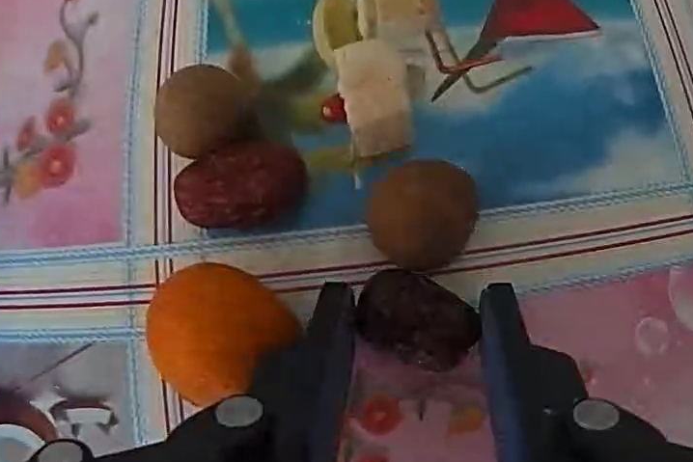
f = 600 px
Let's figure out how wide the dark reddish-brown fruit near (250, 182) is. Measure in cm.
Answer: 1.8 cm
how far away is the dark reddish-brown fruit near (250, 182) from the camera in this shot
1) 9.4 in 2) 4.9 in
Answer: 2
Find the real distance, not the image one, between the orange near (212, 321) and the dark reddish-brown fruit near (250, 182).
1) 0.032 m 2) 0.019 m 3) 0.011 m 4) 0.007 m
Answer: 1
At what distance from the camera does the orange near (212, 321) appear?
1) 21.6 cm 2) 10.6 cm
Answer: 2
